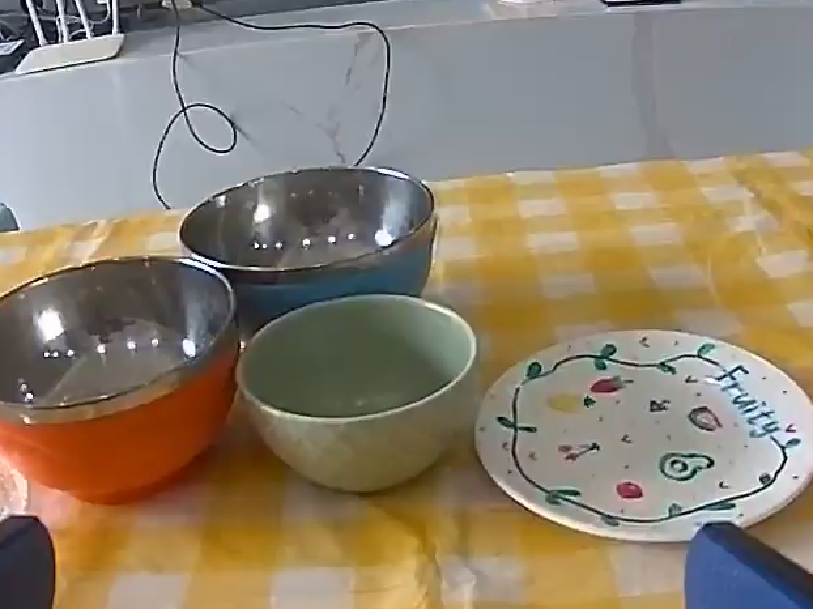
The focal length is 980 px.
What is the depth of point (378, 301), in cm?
42.9
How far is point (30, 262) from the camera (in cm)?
64.6
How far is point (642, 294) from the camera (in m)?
0.516
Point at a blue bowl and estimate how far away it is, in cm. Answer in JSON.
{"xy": [305, 235], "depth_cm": 51.3}
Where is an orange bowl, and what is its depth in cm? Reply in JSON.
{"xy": [86, 353], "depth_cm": 43.1}
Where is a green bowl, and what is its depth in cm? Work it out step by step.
Position in the image: (356, 390)
Edges: (241, 394), (476, 394)
Size in pixels = 476 - 241 = 235 px
Real size: about 9.5 cm
Depth = focal length * real size / size in pixels = 980 * 9.5 / 235 = 39.6 cm
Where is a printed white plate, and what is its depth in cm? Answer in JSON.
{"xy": [624, 437], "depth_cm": 39.6}
